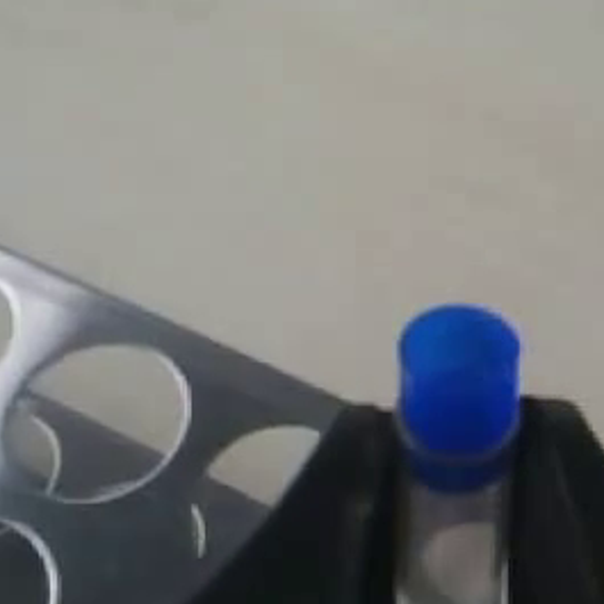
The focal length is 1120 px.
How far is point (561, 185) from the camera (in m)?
0.28
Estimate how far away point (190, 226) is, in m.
0.27
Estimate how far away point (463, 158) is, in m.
0.29
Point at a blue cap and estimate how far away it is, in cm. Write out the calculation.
Pixel: (456, 349)
Opposite edges: (400, 398), (518, 398)
Size in pixels = 518 - 400 = 118 px
Actual size ~ 1.1 cm
Depth = focal length * actual size / size in pixels = 1120 * 1.1 / 118 = 10.4 cm
